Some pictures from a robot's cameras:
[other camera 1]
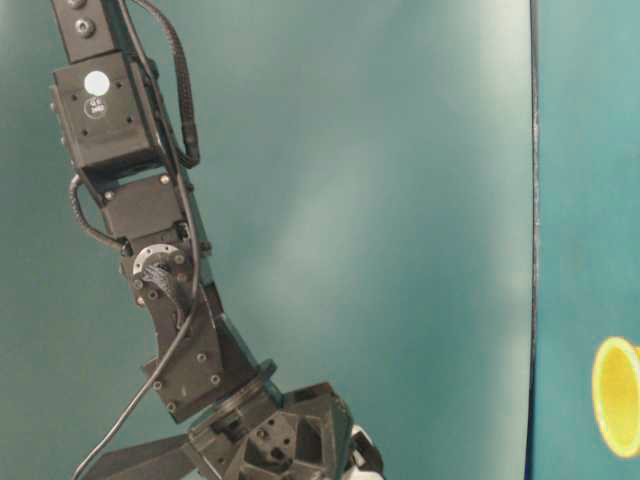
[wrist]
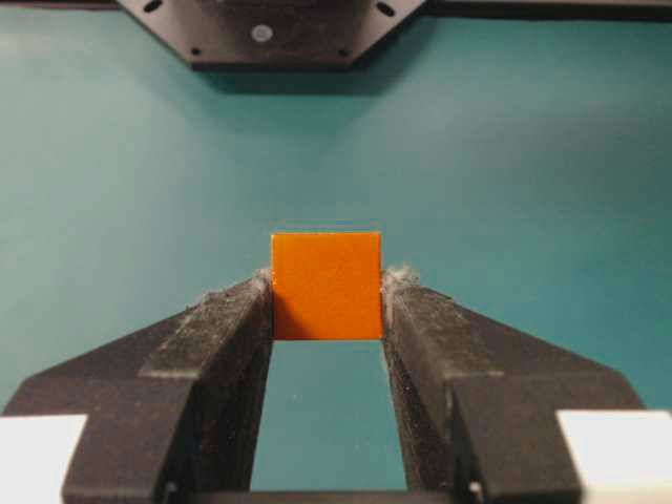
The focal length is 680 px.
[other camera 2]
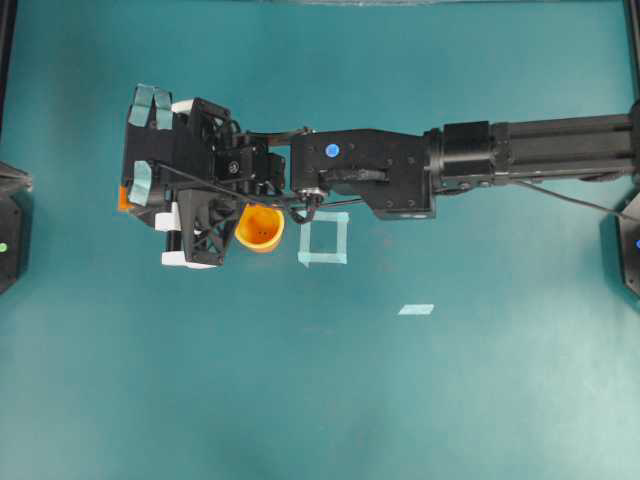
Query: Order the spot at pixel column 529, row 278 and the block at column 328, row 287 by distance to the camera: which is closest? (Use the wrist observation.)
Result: block at column 328, row 287
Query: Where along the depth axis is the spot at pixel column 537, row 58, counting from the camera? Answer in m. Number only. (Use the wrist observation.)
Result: 0.371
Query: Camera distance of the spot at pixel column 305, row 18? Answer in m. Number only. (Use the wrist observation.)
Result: 0.338
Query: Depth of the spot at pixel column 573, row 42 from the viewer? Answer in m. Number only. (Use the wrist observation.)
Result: 0.377
